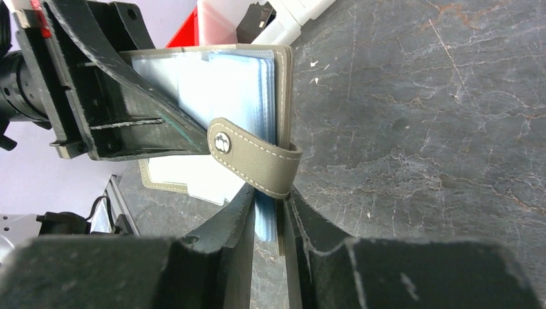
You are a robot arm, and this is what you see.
In this photo, of the credit cards @ (225, 84) and the strap @ (257, 161), the more distant one is the credit cards.
In this image, the depth of point (343, 93) is roughly 274 mm.
As the crow flies, the strap @ (257, 161) to point (343, 93) is 190 mm.
The estimated distance from point (537, 128) to the credit cards @ (225, 84) is 182 mm.
